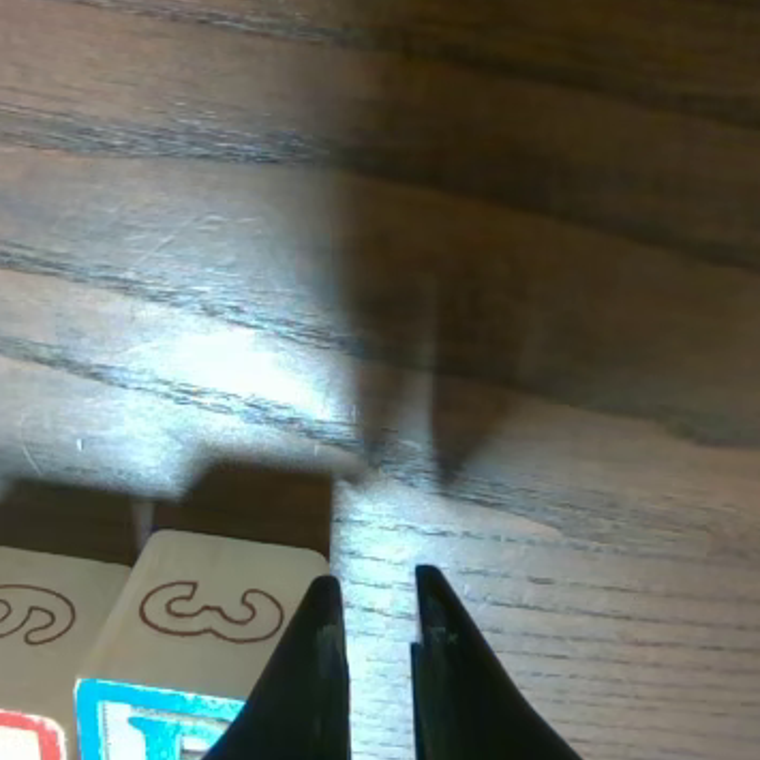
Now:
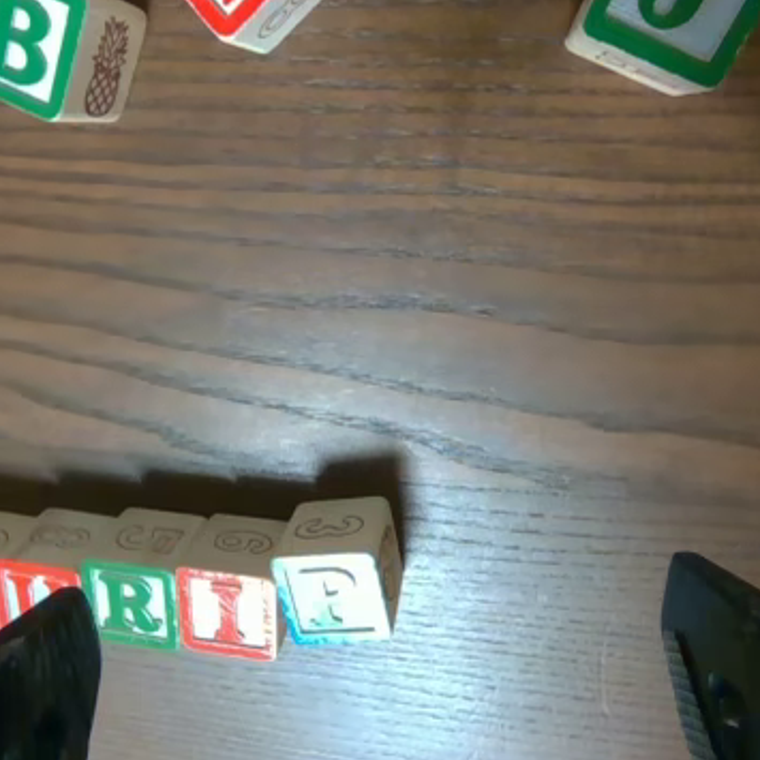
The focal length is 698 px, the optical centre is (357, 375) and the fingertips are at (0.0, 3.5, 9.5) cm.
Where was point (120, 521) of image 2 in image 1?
out of view
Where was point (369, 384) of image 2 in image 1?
[241, 328]
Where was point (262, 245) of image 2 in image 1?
out of view
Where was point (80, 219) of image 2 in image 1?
out of view
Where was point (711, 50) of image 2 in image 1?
out of view
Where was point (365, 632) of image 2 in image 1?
out of view
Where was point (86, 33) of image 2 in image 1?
out of view
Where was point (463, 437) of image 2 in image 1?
[427, 445]
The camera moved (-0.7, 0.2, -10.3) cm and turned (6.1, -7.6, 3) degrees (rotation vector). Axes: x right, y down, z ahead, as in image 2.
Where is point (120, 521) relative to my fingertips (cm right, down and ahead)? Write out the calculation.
Same point in image 1: out of view, so can't triangulate
Depth ≈ 22.7 cm
Right of the camera = (x - centre x) · depth / focal length = (120 - 357) · 22.7 / 698 = -7.7 cm
Down from the camera = (y - centre y) · depth / focal length = (521 - 375) · 22.7 / 698 = 4.7 cm
From the fingertips = (right, down, depth) - fingertips = (-7.7, 4.7, 22.7) - (0.0, 3.5, 9.5) = (-7.7, 1.2, 13.2) cm
Is that point where the fingertips would close? no
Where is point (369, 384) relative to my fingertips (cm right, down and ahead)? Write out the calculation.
Same point in image 1: (241, 328)
Lens distortion: small
With the camera's turn undone = (241, 328) rotated by (-6.1, 7.6, -3) degrees = (334, 406)
Parallax in x = 334 - 369 = -35 px
Pixels from centre = 334 - 357 = -23 px
Depth = (focal length · move right - pixels from centre · move ahead) / parallax = (698 · (-0.7) - (-23) · (-10.3)) / (-35) = (-488.6 - 236.9) / (-35) = -725.5 / (-35) = 20.7 cm
Right of the camera = (x - centre x) · depth / focal length = (369 - 357) · 20.7 / 698 = 0.4 cm
Down from the camera = (y - centre y) · depth / focal length = (384 - 375) · 20.7 / 698 = 0.3 cm
From the fingertips = (right, down, depth) - fingertips = (0.4, 0.3, 20.7) - (0.0, 3.5, 9.5) = (0.4, -3.2, 11.2) cm
Is that point where the fingertips would close? no
